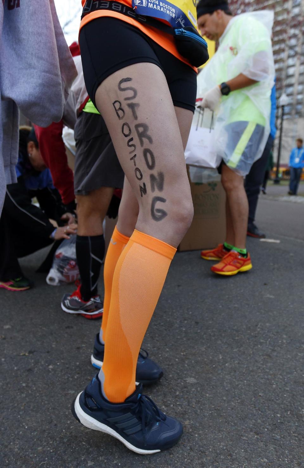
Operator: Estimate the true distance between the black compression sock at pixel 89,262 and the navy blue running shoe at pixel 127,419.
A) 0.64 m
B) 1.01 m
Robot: A
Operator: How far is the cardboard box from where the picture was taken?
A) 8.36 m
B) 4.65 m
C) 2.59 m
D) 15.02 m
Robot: C
